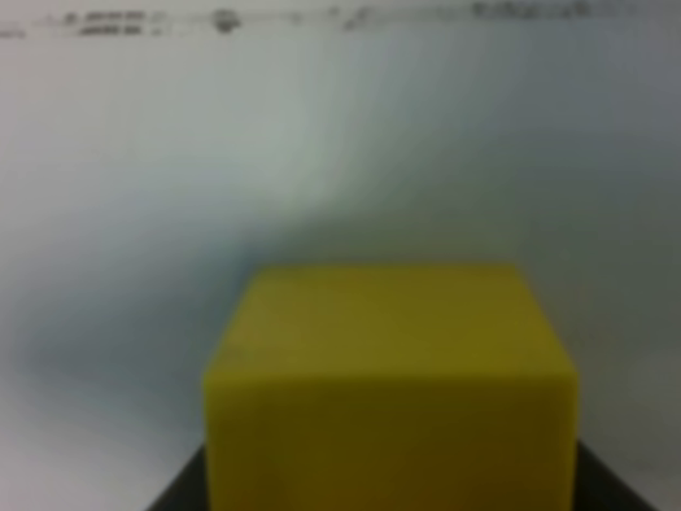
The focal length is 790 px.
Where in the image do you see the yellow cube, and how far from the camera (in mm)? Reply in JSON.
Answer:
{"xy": [388, 424], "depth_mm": 91}

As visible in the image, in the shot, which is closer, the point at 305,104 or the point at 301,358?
the point at 301,358

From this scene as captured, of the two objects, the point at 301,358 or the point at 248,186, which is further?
the point at 248,186

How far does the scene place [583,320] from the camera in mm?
120

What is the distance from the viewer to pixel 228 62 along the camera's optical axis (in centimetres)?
11.5

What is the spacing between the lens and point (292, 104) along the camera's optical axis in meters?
0.12

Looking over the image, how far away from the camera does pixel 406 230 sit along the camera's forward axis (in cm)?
11.9

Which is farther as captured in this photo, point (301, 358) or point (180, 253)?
point (180, 253)

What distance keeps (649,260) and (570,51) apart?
0.03 meters

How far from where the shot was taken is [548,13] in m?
0.11

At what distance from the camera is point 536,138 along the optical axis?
0.373 feet

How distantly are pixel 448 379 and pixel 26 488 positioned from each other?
0.09 m

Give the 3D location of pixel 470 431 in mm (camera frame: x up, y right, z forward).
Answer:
(-20, 15, 90)

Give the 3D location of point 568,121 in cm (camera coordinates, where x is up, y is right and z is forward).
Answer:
(1.9, 3.2, 11.3)

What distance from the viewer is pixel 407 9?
111 mm

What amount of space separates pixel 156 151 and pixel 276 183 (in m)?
0.02

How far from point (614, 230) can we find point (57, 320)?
8.8 cm

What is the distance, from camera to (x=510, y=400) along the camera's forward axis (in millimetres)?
89
